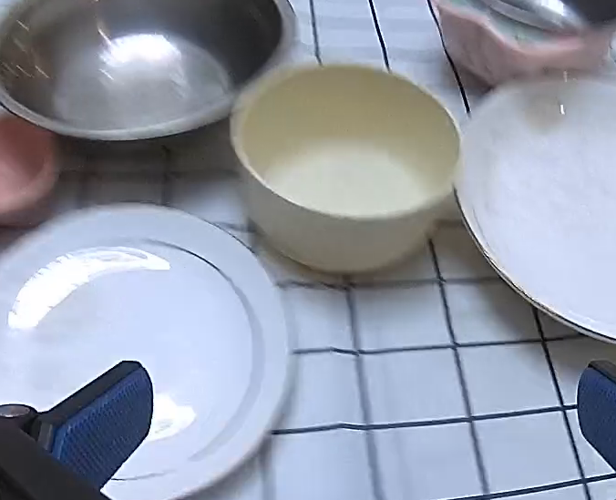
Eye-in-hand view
Question: Need depth of the steel bowl at x=137, y=54 from the camera. (Unit: mm) Roughly is fine.
Answer: 439 mm

Question: Give me the range from the camera to the larger white plate at x=611, y=207. (Unit: mm) Roughly is fine.
Answer: 380 mm

Question: How far back from the lens is the cream bowl at x=345, y=161 in mm? Roughly is fine.
Answer: 382 mm

Question: which one closer to camera, the surface at x=218, y=448 or the pink bowl at x=529, y=17?
Answer: the surface at x=218, y=448

Question: Given 800 mm, is the surface at x=188, y=187 nearer the camera than that? True or false?
Answer: true

Question: The small white plate at x=128, y=326 or the surface at x=107, y=116: which one is farther away from the camera?
Answer: the surface at x=107, y=116

Question: How far into the scene is the surface at x=408, y=116, counting from the camera in mm? Roughly is fine.
Answer: 356 mm

Question: For this image, determine the depth of the surface at x=131, y=163. (Unit: mm) Roughly is fine.
Answer: 382 mm

